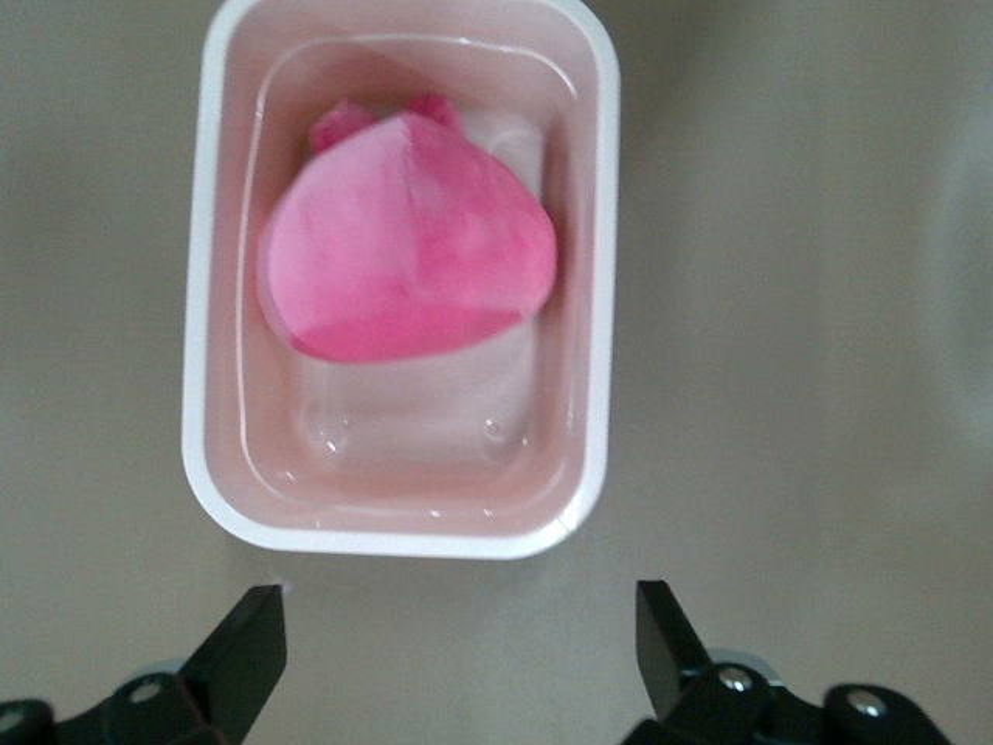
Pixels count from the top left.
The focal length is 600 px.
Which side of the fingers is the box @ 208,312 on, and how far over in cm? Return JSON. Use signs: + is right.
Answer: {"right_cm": -15.3}
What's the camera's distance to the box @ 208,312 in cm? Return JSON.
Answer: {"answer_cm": 34.0}
